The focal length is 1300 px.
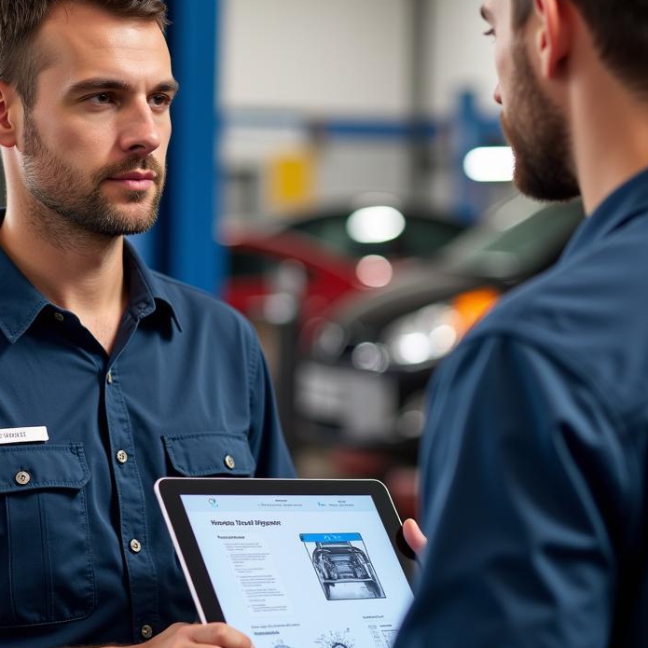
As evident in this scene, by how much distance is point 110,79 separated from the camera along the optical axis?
1.72 metres

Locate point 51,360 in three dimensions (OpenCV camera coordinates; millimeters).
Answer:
(-357, 48, 1707)

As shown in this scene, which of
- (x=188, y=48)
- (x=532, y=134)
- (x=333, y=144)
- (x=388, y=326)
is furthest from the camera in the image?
(x=333, y=144)

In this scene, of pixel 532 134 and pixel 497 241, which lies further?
pixel 497 241

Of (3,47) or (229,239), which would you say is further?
(229,239)

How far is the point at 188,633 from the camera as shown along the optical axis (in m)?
1.38

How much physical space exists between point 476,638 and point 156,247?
3.05m

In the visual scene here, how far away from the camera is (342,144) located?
1829cm

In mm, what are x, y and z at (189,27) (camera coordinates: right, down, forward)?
(-388, -858, 3770)

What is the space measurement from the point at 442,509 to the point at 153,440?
790mm

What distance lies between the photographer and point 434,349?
573cm

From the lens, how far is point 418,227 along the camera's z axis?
1118 cm

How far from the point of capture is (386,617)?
5.04ft

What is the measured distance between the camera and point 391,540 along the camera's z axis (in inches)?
63.0

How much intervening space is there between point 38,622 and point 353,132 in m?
16.9

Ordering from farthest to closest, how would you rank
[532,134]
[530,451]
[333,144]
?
[333,144] > [532,134] > [530,451]

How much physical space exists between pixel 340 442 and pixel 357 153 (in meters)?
12.8

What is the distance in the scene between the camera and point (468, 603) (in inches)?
38.5

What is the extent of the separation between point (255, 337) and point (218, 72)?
1985 mm

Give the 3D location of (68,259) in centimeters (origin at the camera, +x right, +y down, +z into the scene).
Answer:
(-35, -9, 178)

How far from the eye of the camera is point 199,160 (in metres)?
3.85

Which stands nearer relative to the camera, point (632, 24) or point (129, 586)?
point (632, 24)

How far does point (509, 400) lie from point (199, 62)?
2951 millimetres
